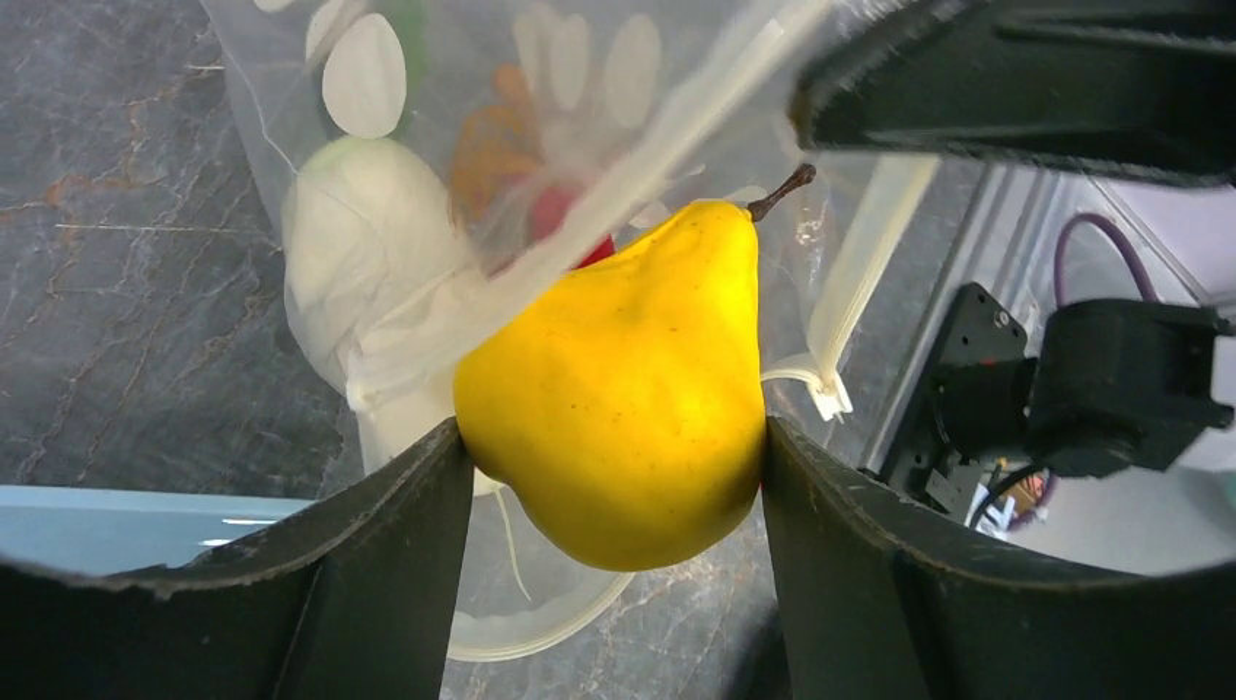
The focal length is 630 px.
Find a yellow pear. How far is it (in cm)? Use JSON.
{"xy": [611, 394], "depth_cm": 11.7}
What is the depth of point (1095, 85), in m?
0.111
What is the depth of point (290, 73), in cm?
28.5
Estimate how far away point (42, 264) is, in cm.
24.8
